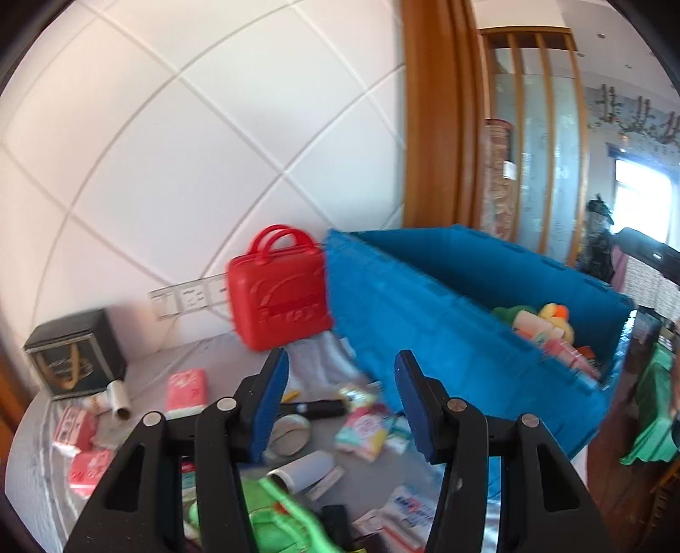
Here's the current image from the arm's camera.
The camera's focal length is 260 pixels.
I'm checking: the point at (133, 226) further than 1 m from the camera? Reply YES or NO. NO
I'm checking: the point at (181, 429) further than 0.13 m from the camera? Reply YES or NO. NO
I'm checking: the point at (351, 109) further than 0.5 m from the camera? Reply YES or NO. YES
